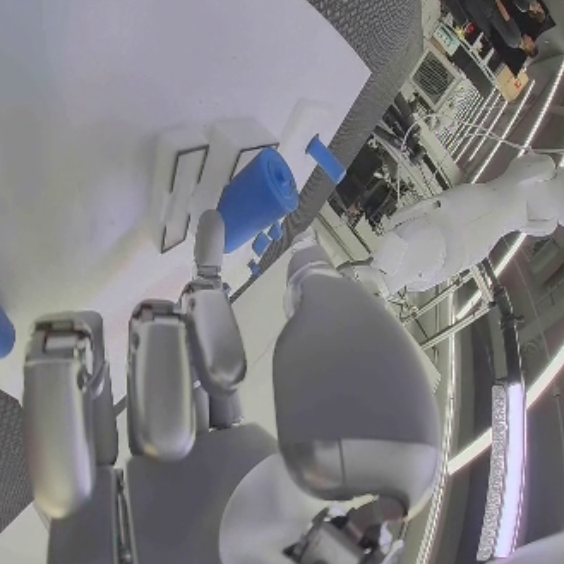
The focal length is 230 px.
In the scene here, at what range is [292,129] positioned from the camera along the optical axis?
179 millimetres

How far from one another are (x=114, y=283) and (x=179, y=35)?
11.3 centimetres

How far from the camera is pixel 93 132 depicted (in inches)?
2.18

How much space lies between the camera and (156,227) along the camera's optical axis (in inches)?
4.30

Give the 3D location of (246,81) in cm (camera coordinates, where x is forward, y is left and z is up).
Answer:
(10.3, 1.6, 8.4)

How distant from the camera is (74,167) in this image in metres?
0.056

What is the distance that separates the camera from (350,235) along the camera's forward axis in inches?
83.11

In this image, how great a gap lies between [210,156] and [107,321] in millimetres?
115

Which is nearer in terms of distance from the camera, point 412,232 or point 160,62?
point 160,62

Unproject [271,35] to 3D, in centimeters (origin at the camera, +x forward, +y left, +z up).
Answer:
(9.3, 0.1, 10.0)

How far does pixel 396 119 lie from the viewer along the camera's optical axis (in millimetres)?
656

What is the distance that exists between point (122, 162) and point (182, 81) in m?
0.036

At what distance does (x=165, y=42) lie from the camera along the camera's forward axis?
0.186 feet

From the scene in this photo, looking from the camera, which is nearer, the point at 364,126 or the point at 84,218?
the point at 84,218

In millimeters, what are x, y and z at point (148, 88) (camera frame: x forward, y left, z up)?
(64, 46, 58)

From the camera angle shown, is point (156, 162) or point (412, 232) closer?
point (156, 162)

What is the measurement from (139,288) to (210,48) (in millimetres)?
130

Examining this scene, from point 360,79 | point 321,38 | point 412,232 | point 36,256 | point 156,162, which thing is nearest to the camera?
point 36,256

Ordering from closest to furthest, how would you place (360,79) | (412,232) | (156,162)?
(156,162) → (360,79) → (412,232)

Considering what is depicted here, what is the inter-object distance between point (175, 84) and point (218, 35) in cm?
2.5

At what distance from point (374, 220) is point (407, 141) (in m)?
1.316

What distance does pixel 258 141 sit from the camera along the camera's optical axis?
0.120m

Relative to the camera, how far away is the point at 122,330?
0.154 metres
